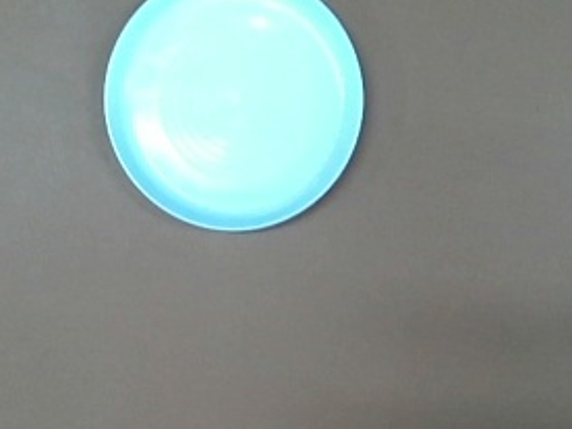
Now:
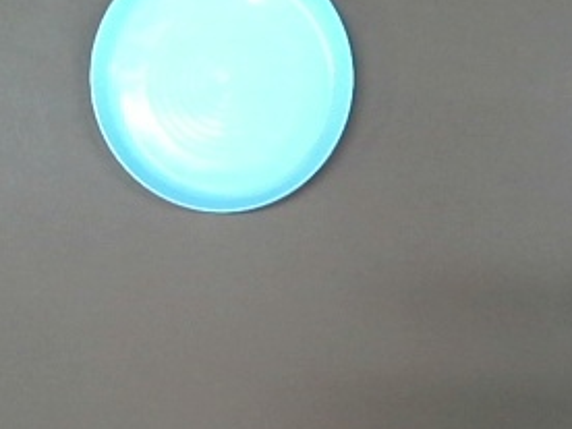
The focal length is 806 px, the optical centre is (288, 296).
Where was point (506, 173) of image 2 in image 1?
[512, 197]
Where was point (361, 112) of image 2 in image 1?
[370, 135]
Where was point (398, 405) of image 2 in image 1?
[402, 425]
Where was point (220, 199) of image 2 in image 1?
[230, 218]
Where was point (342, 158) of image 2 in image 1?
[351, 179]
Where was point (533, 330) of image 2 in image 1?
[537, 353]
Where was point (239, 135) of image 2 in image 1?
[249, 155]
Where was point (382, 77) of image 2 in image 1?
[391, 101]
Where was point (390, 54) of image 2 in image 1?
[400, 79]
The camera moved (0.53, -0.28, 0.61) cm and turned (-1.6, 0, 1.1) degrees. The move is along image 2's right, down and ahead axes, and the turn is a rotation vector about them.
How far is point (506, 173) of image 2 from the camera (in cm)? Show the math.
Same point in image 1: (512, 197)
Lens distortion: small
With the camera's turn undone = (512, 197) rotated by (1.6, 0, -1.1) degrees = (511, 170)
Shift in x = 511 - 506 = 5 px, too small to triangulate
Estimated depth: about 58.7 cm
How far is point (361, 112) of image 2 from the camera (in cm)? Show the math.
Same point in image 1: (370, 135)
Lens distortion: small
With the camera's turn undone = (370, 135) rotated by (1.6, 0, -1.1) degrees = (367, 110)
Shift in x = 367 - 361 = 6 px, too small to triangulate
Estimated depth: about 58.2 cm
